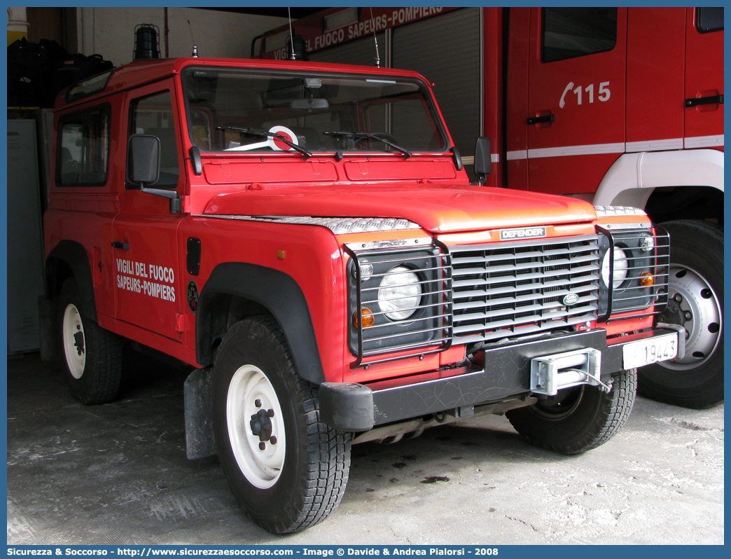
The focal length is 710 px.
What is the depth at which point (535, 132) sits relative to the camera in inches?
187

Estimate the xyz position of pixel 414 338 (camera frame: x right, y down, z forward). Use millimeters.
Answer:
(176, 214, 2566)

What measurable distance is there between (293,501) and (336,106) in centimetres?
220

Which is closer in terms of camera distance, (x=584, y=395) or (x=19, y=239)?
(x=584, y=395)

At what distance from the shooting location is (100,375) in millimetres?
4680

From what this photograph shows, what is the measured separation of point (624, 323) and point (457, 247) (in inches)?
42.4

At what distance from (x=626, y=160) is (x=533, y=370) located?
7.00 ft

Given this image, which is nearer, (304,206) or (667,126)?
(304,206)

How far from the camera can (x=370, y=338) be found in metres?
2.44

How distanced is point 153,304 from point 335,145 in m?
1.28

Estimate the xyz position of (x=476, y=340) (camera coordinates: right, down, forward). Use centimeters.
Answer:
(42, 23, 271)

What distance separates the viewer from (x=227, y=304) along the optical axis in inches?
126

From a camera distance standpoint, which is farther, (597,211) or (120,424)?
(120,424)

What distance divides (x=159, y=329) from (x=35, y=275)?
3.33 meters

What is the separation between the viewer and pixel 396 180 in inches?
153

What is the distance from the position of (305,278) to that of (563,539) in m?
1.49

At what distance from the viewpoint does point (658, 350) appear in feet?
10.5

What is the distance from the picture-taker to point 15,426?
447cm

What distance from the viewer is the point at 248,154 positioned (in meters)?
3.60

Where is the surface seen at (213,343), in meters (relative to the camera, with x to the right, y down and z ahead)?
(-0.70, 0.30, 3.28)

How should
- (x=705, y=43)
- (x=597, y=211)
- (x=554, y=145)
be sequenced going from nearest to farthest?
(x=597, y=211)
(x=705, y=43)
(x=554, y=145)

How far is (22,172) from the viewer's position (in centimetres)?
637

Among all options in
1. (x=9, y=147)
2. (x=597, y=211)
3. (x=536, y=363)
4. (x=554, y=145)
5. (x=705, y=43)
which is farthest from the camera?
(x=9, y=147)
